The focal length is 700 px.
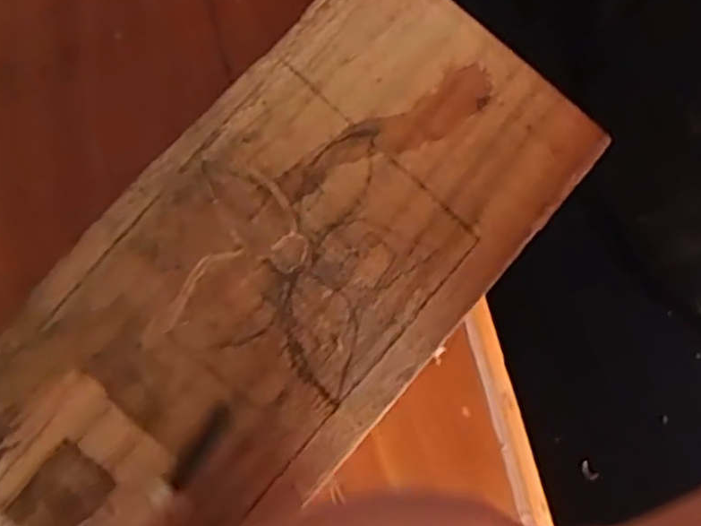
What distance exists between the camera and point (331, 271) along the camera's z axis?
0.234 m

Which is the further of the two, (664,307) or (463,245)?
(664,307)

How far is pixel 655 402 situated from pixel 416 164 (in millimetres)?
223

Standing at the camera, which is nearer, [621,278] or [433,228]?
[433,228]

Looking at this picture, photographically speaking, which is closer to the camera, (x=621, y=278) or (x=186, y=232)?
(x=186, y=232)

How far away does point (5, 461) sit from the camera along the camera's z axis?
22.3 centimetres

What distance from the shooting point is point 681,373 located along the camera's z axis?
0.368 meters

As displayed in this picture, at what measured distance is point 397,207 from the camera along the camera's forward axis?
237mm

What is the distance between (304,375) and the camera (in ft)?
0.755

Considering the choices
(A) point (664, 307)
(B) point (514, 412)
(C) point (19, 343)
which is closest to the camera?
(C) point (19, 343)

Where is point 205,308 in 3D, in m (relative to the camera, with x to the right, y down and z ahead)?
(-0.048, 0.015, 0.230)

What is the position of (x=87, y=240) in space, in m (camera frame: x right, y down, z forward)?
(-0.087, -0.008, 0.230)

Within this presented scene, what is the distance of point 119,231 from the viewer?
0.760 ft

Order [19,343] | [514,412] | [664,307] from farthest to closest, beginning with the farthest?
[664,307] > [514,412] > [19,343]

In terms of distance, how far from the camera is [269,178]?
0.777 feet

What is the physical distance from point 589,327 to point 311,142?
0.216 meters

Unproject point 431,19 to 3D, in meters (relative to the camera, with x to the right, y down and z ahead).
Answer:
(0.029, -0.087, 0.245)

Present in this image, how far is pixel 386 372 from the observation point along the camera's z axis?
0.231 m

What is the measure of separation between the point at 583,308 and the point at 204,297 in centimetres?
23.0

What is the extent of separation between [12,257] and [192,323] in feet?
0.280

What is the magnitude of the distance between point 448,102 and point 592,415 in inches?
8.77

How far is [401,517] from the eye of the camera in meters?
0.149

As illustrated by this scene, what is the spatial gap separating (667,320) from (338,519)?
278mm
